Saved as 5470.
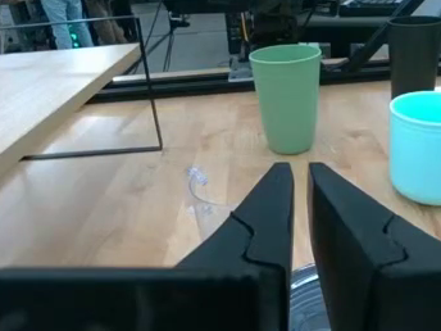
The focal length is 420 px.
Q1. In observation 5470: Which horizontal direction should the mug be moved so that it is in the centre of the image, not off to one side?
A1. left

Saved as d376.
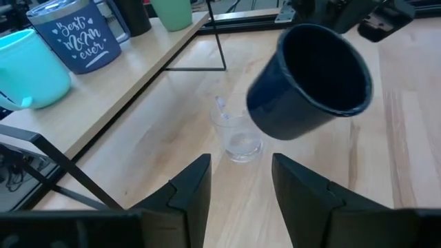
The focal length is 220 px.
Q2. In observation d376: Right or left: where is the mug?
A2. left

